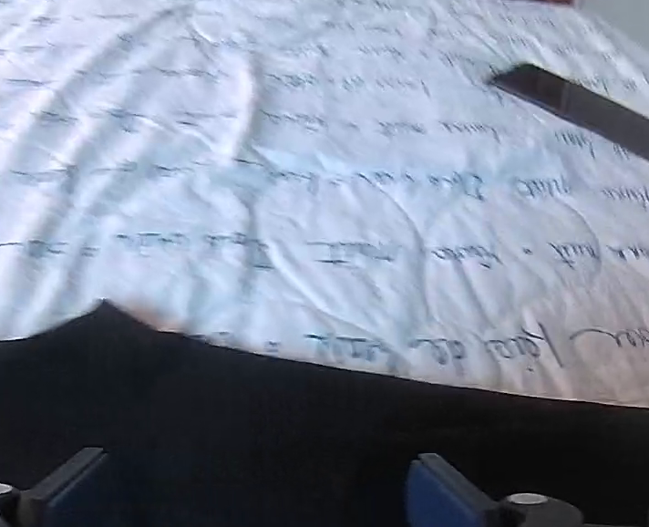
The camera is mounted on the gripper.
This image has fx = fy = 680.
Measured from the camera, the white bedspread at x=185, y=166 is 369 mm away.
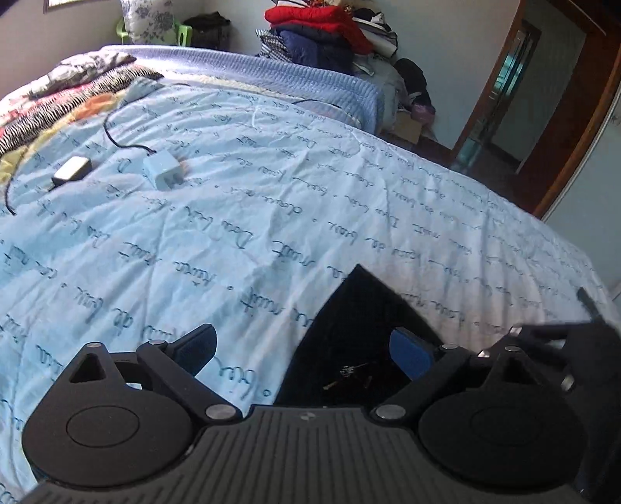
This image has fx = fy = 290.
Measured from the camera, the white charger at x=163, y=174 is 304 mm away.
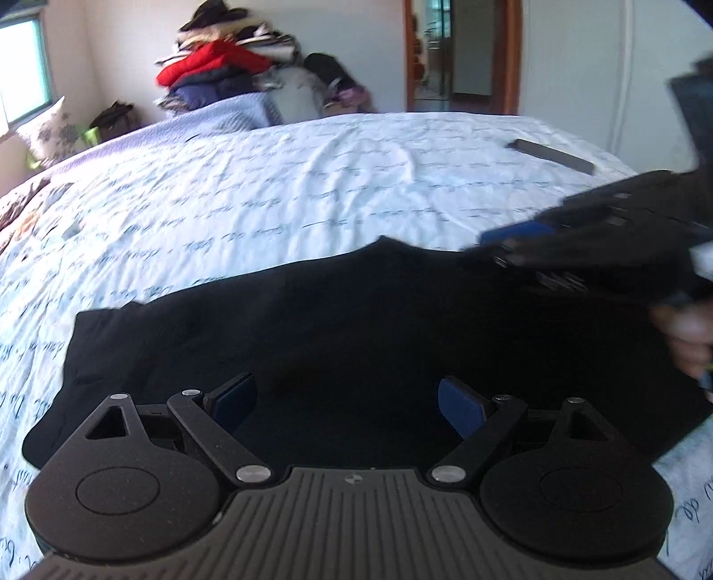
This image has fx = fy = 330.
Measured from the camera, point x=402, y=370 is 184 mm away.
